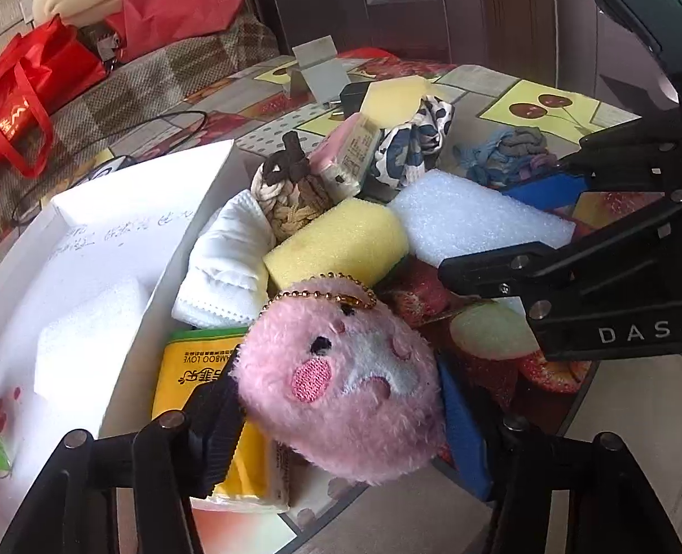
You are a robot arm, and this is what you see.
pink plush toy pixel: (346, 382)
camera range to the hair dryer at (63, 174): Not visible.
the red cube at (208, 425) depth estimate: No red cube in this image.
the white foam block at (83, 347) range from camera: 15.2cm.
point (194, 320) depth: 14.3cm.
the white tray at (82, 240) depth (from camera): 26.8cm.
